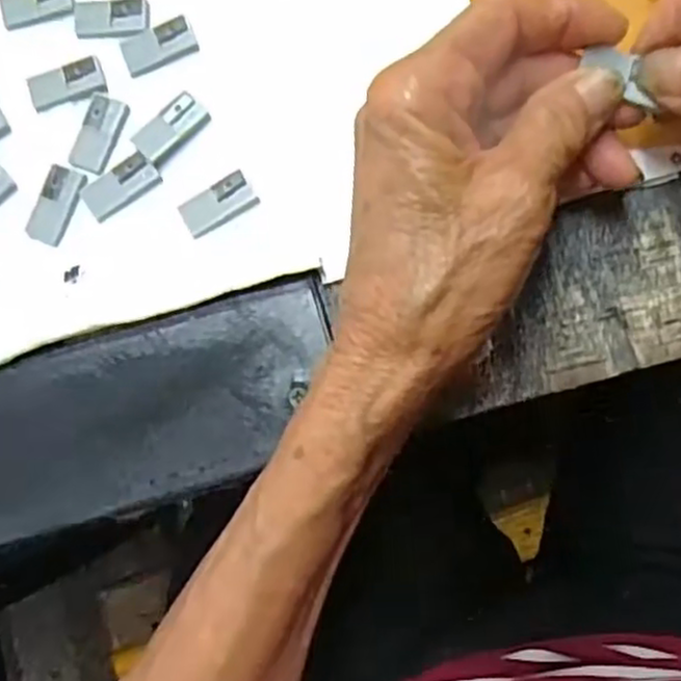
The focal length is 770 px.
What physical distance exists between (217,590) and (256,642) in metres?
0.018

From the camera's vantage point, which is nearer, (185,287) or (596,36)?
(596,36)

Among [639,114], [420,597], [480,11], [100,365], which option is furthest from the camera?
[420,597]

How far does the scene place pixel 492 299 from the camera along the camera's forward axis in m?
0.194

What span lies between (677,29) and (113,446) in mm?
214

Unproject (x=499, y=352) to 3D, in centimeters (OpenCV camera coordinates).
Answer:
(5.4, 0.4, 26.1)

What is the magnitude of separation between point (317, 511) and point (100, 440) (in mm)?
89

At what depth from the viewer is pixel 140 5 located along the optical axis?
0.278m

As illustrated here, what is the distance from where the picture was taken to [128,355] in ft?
0.842

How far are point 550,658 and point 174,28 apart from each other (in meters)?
0.273

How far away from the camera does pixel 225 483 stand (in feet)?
0.832

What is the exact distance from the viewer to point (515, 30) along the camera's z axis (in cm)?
20.2

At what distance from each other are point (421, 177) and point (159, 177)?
4.66 inches

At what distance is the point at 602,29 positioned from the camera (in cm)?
21.6

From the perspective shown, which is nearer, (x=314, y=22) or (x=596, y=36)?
(x=596, y=36)

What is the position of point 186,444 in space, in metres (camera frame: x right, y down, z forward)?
(-0.051, 0.034, 0.254)

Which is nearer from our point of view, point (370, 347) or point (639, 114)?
point (370, 347)

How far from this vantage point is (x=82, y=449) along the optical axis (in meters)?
0.256

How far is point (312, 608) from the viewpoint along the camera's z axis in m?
0.230

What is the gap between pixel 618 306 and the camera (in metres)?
0.260

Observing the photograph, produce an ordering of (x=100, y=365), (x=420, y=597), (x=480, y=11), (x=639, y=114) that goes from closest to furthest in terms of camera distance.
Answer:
(x=480, y=11) → (x=639, y=114) → (x=100, y=365) → (x=420, y=597)

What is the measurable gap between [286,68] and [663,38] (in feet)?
0.417

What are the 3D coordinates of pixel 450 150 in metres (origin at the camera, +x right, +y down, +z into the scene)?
(0.028, -0.048, 0.191)
